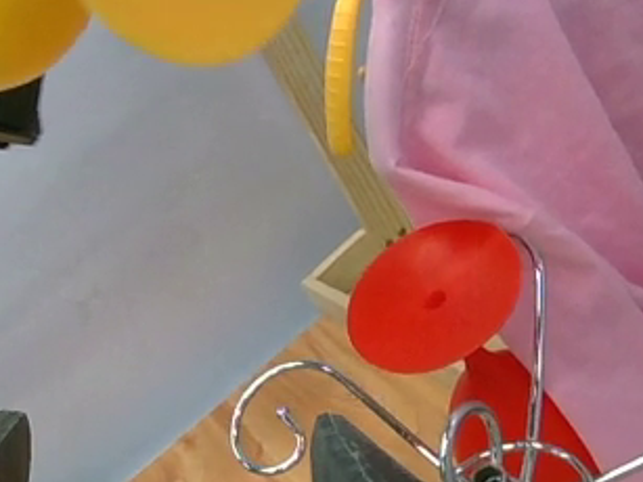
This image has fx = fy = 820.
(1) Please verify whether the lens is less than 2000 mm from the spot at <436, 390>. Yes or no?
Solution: yes
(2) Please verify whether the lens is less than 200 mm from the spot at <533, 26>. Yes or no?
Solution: no
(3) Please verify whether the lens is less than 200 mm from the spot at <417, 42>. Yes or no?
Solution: no
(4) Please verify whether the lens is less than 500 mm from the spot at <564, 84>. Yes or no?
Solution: yes
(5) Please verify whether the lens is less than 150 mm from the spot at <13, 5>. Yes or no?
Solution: no
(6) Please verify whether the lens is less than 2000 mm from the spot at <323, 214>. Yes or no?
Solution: yes
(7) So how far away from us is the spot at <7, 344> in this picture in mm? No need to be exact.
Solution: 863
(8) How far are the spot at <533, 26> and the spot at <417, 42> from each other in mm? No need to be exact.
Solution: 51
